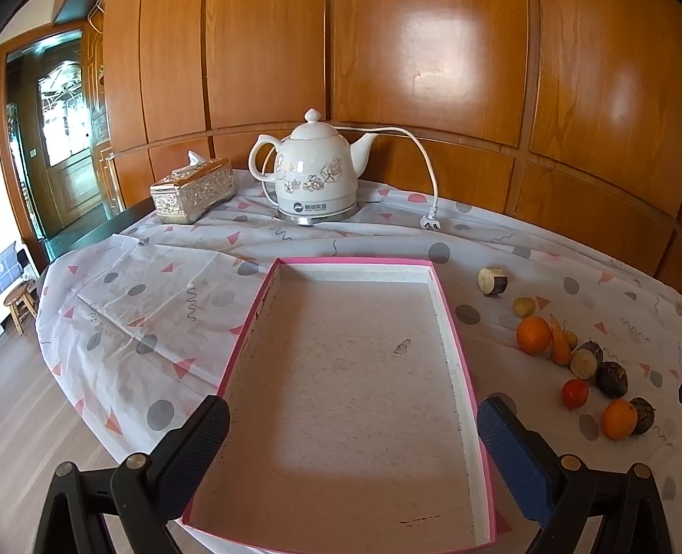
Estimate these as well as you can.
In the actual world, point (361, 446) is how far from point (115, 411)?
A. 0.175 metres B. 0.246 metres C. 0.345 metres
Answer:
B
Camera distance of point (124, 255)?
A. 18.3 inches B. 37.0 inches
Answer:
A
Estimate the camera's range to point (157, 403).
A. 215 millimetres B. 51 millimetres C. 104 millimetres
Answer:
A
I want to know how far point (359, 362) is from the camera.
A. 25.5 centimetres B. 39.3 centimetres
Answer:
A
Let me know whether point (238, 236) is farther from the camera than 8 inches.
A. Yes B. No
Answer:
A
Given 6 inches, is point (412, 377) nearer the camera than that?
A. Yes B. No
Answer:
B
